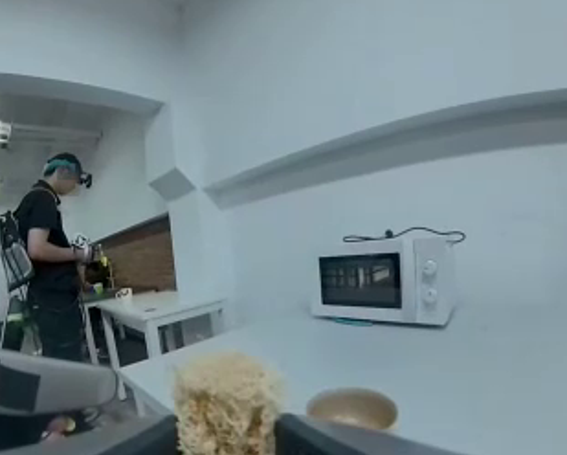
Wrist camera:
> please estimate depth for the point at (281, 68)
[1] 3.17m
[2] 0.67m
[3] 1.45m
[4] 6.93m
3
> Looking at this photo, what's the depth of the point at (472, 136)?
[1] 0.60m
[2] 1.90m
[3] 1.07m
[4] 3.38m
3
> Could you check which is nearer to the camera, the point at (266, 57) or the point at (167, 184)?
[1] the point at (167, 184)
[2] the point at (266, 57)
2
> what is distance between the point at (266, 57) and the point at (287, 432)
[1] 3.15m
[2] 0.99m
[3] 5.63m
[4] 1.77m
4
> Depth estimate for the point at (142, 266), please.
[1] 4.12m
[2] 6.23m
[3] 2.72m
3
